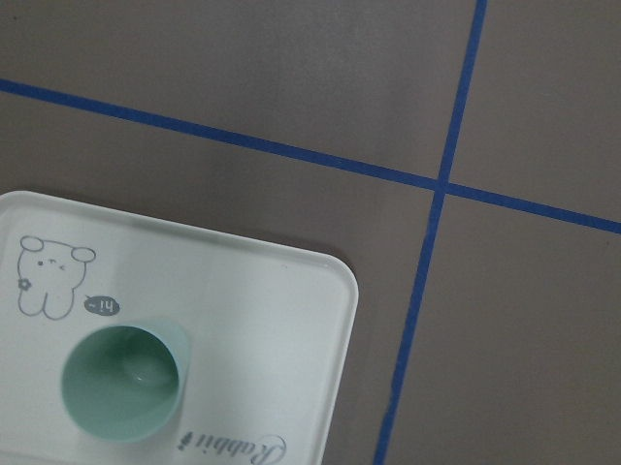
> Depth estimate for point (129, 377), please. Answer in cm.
36.4 cm
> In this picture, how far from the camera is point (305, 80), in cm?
38.4 cm
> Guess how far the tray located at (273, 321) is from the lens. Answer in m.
0.376 m
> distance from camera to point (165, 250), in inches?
14.6 in
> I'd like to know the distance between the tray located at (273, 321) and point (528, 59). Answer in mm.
323 mm
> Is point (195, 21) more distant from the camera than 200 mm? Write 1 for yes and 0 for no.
1
